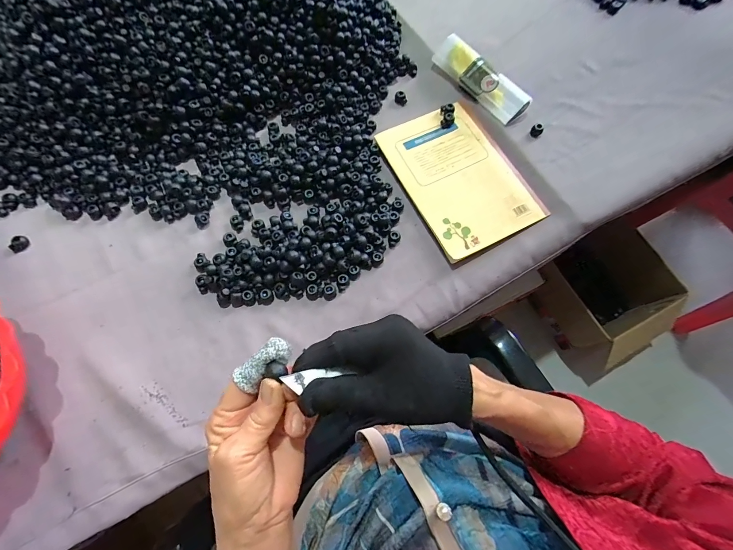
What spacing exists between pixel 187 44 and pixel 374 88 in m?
0.25

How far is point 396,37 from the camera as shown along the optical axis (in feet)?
1.72

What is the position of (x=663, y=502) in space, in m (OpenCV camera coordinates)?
(0.226, 0.173, 0.259)

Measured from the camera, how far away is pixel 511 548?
0.813ft

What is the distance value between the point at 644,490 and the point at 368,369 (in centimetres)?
25.2

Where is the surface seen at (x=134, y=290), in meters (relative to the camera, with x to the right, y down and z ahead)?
(-0.271, 0.018, 0.398)

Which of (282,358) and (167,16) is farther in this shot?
(167,16)

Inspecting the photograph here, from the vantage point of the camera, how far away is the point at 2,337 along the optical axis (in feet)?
1.02

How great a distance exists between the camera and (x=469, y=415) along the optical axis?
237mm

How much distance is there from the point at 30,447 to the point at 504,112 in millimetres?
664

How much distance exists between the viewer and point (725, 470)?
3.422 feet

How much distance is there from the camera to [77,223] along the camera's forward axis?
16.77 inches

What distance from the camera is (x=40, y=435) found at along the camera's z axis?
1.119 ft

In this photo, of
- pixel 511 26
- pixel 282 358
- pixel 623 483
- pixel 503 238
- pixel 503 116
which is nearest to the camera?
pixel 282 358

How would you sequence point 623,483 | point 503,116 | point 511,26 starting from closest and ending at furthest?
point 623,483 < point 503,116 < point 511,26

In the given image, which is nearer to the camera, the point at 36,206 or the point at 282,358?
the point at 282,358

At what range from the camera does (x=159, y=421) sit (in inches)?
13.61

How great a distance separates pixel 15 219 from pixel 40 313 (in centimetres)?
13.9

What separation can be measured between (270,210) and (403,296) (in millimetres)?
206

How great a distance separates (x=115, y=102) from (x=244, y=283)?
308 mm

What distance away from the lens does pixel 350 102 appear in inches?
18.77

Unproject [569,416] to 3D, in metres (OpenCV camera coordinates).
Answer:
(0.164, 0.115, 0.275)

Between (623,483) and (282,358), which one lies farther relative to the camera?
(623,483)
